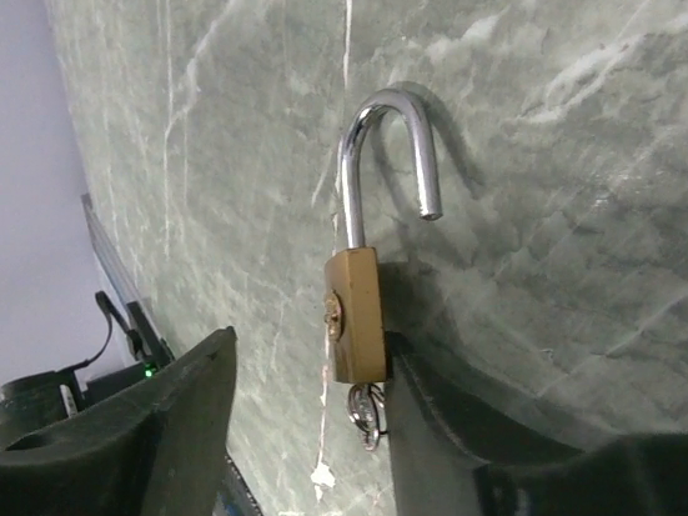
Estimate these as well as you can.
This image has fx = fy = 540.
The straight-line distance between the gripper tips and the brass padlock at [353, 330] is 2.7cm.
